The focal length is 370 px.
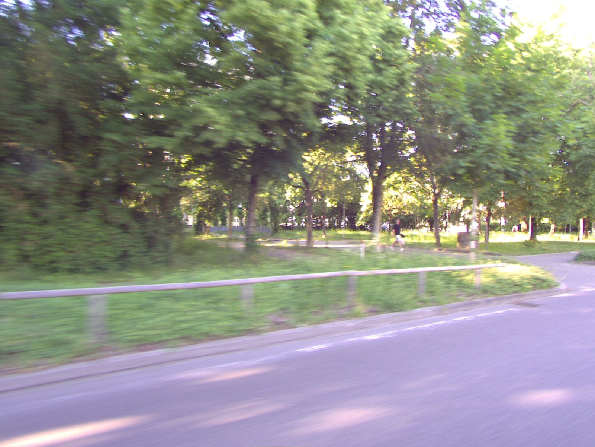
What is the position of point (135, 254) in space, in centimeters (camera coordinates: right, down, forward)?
(-461, 84, 1023)

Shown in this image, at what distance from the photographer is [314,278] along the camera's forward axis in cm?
748

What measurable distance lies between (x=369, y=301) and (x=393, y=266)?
9.32ft

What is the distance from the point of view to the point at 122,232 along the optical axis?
10863 millimetres

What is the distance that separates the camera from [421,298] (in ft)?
25.1

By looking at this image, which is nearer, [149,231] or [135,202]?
[149,231]

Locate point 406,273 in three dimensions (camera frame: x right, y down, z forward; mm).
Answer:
(2143, 945, 7327)

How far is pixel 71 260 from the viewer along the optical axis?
8983mm

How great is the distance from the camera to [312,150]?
14.6m

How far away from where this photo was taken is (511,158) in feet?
32.4

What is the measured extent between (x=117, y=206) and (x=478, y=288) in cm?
959

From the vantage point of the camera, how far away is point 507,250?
20520 mm

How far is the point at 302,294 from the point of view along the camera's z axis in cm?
714

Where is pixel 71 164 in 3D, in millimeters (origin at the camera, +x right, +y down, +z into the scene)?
(-6512, -1647, 10304)

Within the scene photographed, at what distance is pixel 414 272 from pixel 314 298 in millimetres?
2121

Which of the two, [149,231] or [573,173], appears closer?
[149,231]

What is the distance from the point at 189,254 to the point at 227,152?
267 inches

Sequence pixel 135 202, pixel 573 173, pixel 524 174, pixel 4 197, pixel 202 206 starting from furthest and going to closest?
pixel 202 206, pixel 573 173, pixel 135 202, pixel 524 174, pixel 4 197

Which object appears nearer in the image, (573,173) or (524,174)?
(524,174)

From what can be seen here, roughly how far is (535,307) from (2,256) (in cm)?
1215

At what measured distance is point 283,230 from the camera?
41.6 m

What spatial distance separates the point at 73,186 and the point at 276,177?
5.89 metres

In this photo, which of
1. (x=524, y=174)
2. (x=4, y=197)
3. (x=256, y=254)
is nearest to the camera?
(x=4, y=197)
